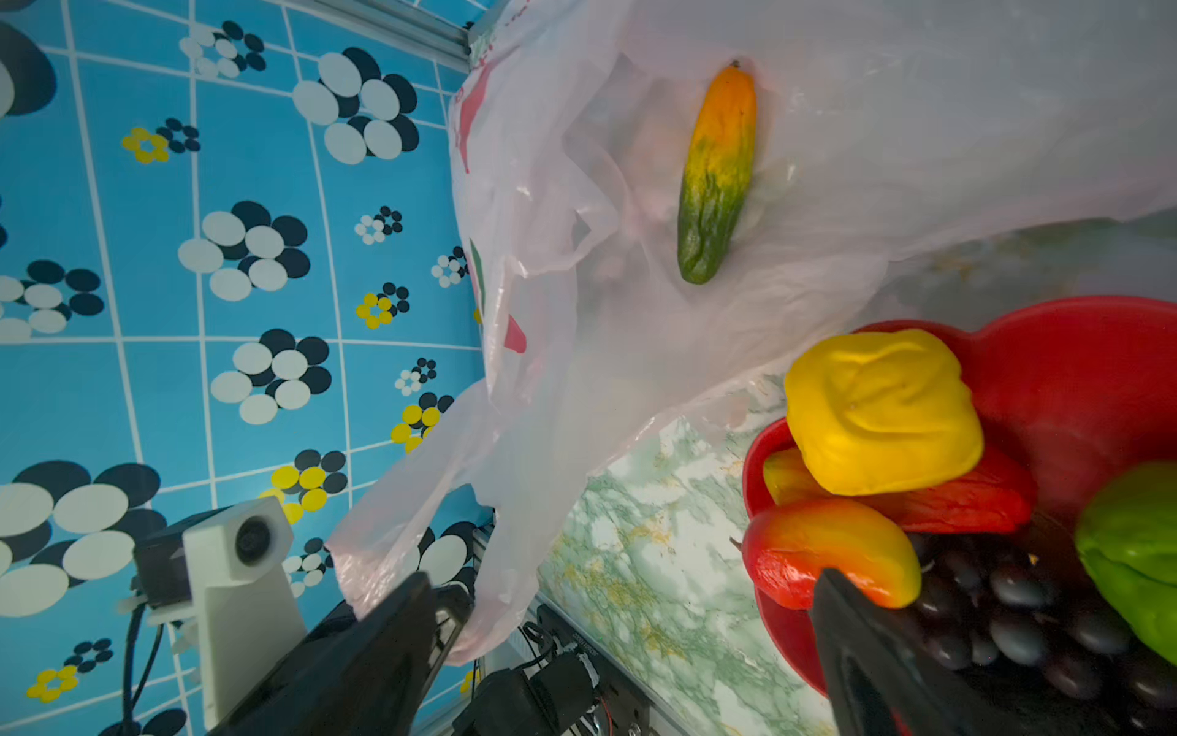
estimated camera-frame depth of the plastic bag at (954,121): 21.5 cm.
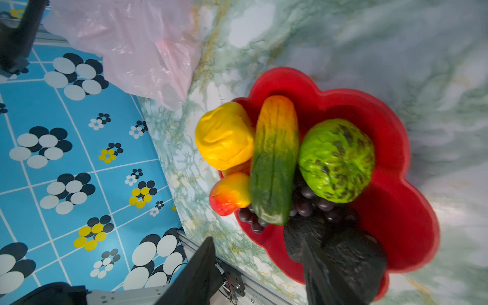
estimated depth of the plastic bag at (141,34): 26.9 cm.
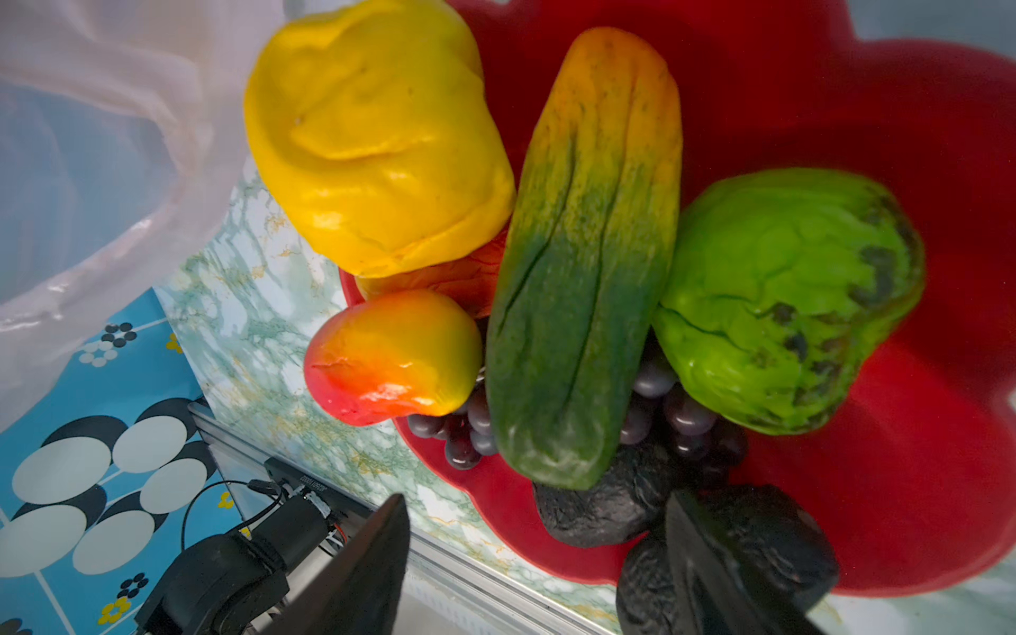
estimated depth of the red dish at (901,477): 11.5 cm.
